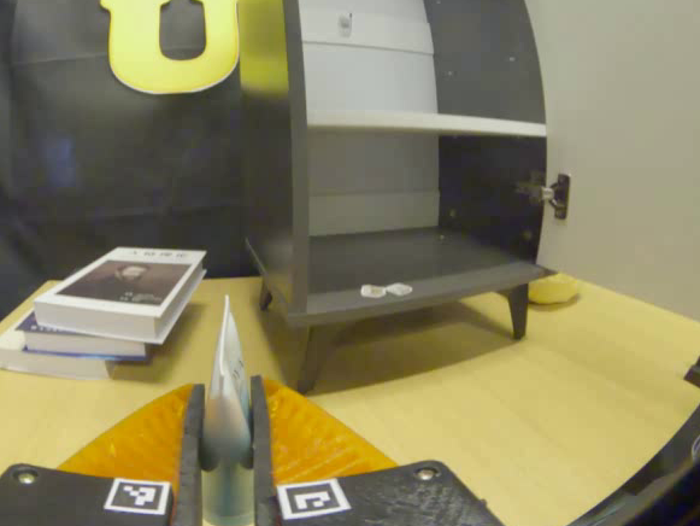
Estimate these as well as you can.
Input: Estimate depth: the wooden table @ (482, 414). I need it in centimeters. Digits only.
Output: 42.4
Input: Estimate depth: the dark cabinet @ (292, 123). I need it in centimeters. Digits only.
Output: 32.2
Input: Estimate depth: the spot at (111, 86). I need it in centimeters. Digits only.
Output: 60.4
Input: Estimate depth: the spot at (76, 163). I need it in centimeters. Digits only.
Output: 62.0
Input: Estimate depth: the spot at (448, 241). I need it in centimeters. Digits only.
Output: 64.5
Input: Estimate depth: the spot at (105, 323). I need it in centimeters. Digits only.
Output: 37.9
